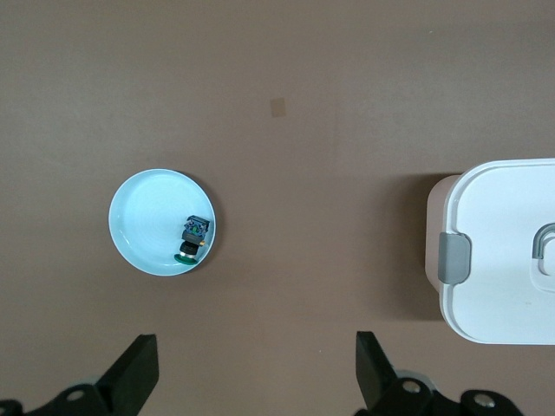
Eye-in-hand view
Find the distance between the switch and the camera. 55.6 centimeters.
Confirm or deny: the plate is wider than 10 centimeters. True or false? True.
Could you estimate how far the plate is from the camera? 58.6 centimeters.
